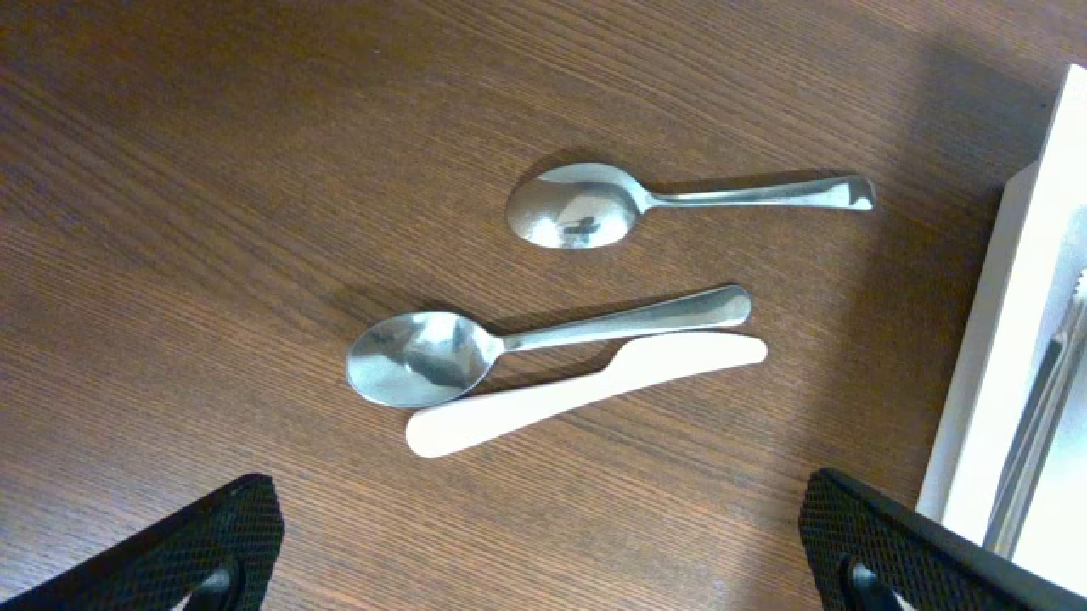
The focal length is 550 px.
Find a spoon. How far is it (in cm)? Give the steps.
Position in the image: (574, 209)
Edge pixels: (508, 206), (872, 206)
Span in the image = 872 − 508 = 364 px
Physical span ≈ 19.0 cm
Depth = focal length × physical span / span in the image = 550 × 19.0 / 364 = 28.7 cm
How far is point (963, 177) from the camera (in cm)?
29.5
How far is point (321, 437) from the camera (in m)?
0.250
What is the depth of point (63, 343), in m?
0.245
